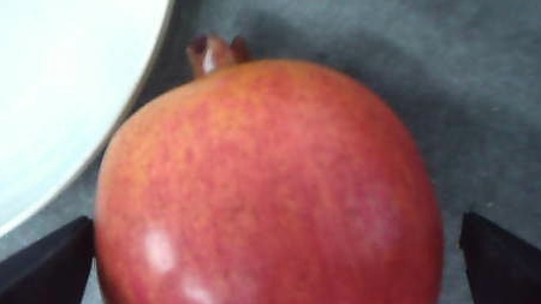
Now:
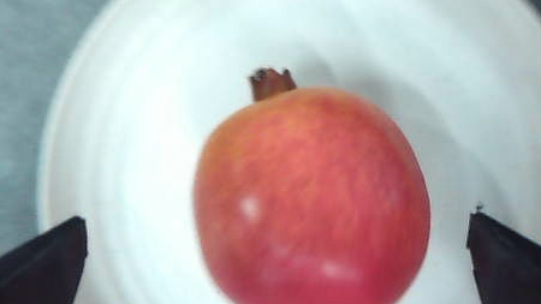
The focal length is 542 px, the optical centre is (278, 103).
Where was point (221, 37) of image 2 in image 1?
out of view
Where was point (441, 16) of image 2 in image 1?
out of view
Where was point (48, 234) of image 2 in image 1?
on the gripper
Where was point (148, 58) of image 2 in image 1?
out of view
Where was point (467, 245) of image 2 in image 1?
on the gripper
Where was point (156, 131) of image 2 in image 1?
out of view
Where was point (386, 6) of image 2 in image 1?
out of view
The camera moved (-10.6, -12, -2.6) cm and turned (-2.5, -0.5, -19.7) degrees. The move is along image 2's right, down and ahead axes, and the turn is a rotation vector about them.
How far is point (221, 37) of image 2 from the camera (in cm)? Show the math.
In image 1: out of view, so can't triangulate
Depth ≈ 22.9 cm
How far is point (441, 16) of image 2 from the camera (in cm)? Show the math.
In image 1: out of view, so can't triangulate
Depth ≈ 21.1 cm
